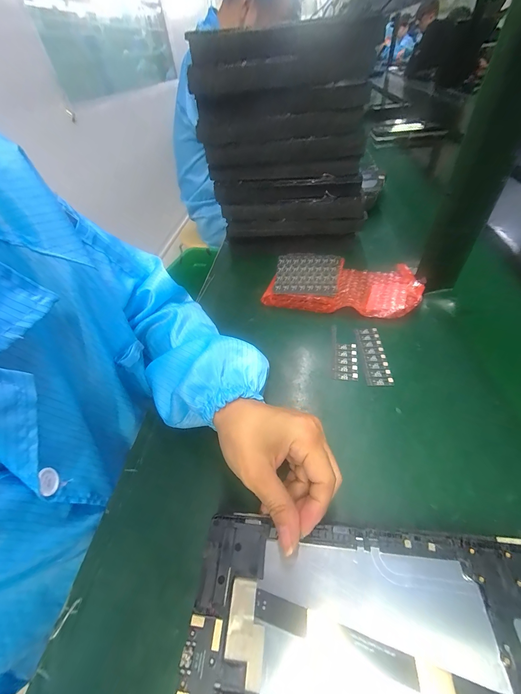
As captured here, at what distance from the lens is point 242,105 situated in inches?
15.01

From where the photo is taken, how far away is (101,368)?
10.20 inches

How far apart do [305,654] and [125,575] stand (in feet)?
0.467

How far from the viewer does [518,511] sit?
0.701 feet

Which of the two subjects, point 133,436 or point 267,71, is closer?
point 133,436

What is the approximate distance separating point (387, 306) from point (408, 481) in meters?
0.231

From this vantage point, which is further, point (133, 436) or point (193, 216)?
point (193, 216)

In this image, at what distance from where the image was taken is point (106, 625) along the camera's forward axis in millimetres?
195

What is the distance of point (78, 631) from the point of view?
19.5 cm

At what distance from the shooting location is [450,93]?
5.407ft

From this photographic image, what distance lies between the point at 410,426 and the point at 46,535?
12.84 inches

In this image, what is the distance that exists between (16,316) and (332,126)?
0.448 metres

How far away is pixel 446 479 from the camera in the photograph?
23.6cm

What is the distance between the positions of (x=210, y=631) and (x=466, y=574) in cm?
16.8

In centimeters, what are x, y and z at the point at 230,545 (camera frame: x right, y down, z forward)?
(-2.2, 14.6, 19.9)

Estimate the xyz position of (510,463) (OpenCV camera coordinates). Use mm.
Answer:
(221, 102, 238)

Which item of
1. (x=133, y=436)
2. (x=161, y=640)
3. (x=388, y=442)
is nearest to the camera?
(x=161, y=640)

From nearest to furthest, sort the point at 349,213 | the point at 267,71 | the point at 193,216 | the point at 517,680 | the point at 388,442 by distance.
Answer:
1. the point at 517,680
2. the point at 388,442
3. the point at 267,71
4. the point at 349,213
5. the point at 193,216

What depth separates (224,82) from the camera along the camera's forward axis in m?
0.362

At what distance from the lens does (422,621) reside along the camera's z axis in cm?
16.5

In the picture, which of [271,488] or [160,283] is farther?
[160,283]

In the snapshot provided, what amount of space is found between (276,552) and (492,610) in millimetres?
134

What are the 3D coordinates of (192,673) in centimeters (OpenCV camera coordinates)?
(-4.0, 19.1, 15.8)
